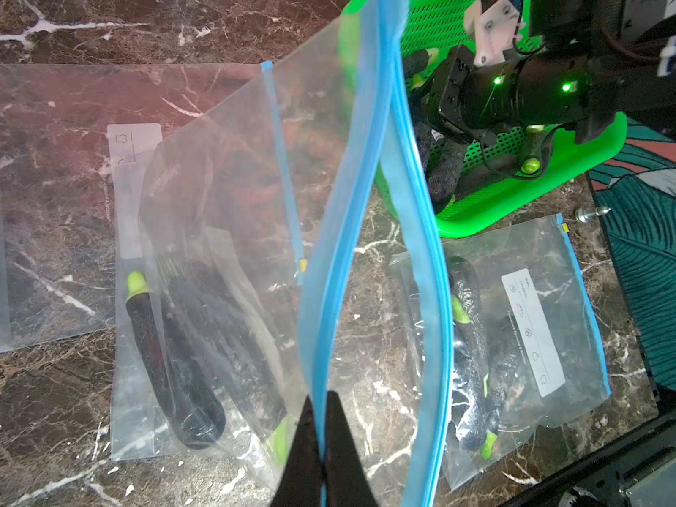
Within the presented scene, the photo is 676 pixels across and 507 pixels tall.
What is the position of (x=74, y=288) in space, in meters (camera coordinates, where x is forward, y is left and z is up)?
(0.263, 0.257, -0.032)

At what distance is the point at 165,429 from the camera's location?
0.274 meters

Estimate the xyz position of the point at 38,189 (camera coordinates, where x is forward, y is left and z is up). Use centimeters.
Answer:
(26.3, 29.8, 6.0)

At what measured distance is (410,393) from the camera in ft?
1.176

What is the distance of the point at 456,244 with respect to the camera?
16.14 inches

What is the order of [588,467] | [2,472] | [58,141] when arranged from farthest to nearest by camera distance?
1. [588,467]
2. [58,141]
3. [2,472]

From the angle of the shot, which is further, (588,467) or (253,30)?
(588,467)

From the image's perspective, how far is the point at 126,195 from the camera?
28.7cm

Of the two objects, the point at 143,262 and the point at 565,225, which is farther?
the point at 565,225

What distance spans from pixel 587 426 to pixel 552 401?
0.092m

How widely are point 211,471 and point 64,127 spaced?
0.362m

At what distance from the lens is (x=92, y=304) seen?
26.7cm

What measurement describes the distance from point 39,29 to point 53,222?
0.200m

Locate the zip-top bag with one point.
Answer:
(310, 110)

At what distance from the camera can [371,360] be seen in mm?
348

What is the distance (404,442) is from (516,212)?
348 mm

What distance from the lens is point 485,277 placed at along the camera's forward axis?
40.6 cm

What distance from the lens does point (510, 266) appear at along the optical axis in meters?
0.432
